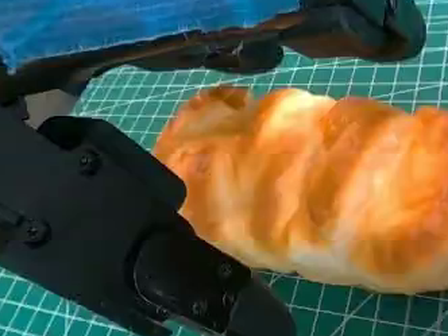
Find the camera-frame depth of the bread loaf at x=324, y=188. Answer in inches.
5.8 inches

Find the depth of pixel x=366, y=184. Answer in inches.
5.6 inches

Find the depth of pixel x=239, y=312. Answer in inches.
4.3 inches

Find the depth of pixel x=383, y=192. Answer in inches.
5.6 inches

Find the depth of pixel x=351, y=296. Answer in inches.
6.8 inches

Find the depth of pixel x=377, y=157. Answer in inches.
5.7 inches

